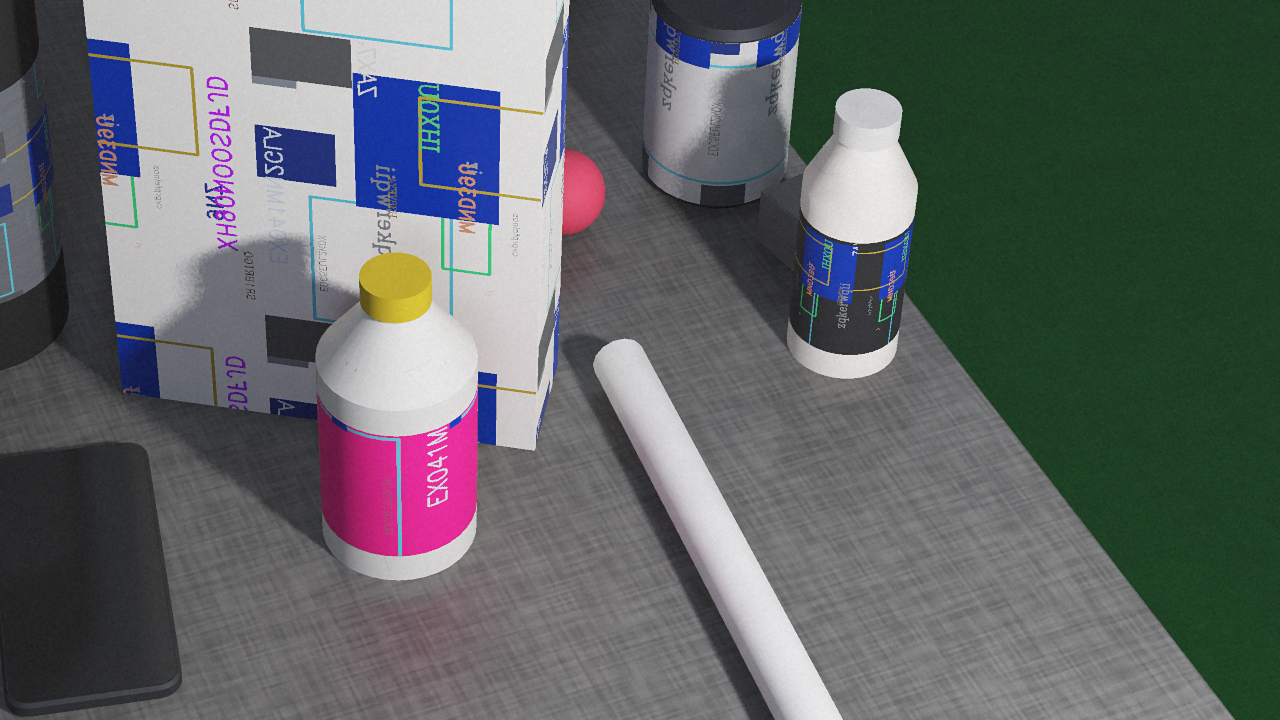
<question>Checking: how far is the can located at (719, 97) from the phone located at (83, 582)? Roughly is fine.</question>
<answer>0.4 m</answer>
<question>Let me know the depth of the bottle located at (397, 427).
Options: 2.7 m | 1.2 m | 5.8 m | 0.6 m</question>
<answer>1.2 m</answer>
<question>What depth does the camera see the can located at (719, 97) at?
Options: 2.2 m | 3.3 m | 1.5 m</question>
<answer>1.5 m</answer>
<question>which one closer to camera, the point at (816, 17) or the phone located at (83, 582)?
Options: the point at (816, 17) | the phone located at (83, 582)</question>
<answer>the phone located at (83, 582)</answer>
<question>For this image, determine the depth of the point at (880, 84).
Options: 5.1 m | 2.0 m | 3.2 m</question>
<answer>3.2 m</answer>
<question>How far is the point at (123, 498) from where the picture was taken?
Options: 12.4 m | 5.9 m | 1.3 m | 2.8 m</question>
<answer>1.3 m</answer>
